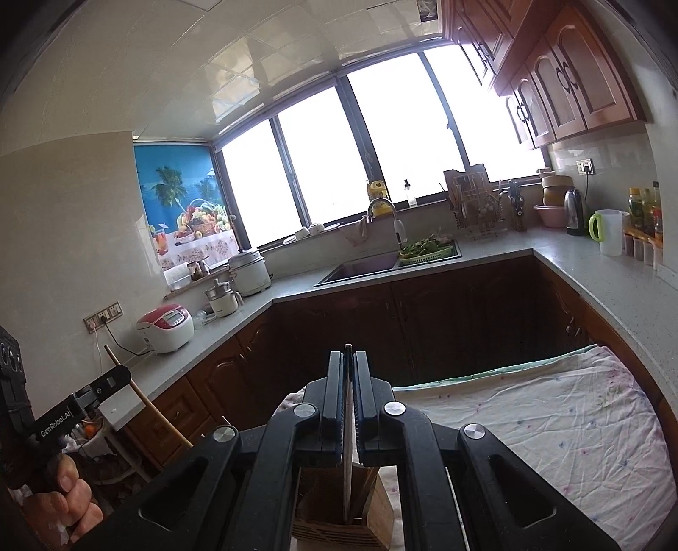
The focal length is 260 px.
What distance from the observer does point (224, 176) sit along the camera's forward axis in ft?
6.945

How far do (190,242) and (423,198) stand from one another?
175.5 centimetres

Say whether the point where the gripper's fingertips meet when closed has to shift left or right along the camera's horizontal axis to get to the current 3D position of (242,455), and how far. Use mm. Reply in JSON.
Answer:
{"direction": "left", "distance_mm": 31}

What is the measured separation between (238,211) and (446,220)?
1.817 m

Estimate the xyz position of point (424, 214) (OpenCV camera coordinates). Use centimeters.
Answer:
(50.4, -48.0, 154.5)

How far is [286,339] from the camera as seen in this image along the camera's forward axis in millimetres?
1587

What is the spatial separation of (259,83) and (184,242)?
1346 millimetres

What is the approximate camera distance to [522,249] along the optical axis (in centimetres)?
95.6

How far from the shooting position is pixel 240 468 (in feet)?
0.198

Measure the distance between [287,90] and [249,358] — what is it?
2.042 m

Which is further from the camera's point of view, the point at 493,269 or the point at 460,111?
the point at 460,111

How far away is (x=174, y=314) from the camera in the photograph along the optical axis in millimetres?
1109

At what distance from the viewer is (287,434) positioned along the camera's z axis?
67mm

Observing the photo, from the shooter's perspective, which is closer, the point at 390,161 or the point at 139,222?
the point at 139,222

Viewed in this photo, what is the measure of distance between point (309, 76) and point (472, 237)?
173.7 cm

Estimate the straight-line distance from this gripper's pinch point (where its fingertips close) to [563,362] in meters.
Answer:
0.527

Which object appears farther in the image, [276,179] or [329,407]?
[276,179]

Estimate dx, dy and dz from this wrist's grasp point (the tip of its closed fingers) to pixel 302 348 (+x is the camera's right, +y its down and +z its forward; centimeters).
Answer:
(-26.3, 31.6, 144.4)

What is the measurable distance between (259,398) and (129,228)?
129.6 cm

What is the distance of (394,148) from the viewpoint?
65.09 inches

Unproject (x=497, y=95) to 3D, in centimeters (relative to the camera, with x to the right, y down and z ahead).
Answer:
(98.6, -126.3, 111.0)

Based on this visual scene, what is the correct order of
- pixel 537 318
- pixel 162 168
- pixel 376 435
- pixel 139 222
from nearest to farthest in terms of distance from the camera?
pixel 376 435
pixel 537 318
pixel 139 222
pixel 162 168

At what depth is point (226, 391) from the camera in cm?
108.8

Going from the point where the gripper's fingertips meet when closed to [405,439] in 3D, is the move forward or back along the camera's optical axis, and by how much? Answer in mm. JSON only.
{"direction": "back", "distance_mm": 65}

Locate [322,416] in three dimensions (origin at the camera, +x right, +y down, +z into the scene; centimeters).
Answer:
(-0.7, 4.1, 7.8)

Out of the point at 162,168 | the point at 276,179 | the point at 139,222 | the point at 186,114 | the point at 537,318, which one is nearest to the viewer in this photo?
the point at 537,318

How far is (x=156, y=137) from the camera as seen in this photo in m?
1.410
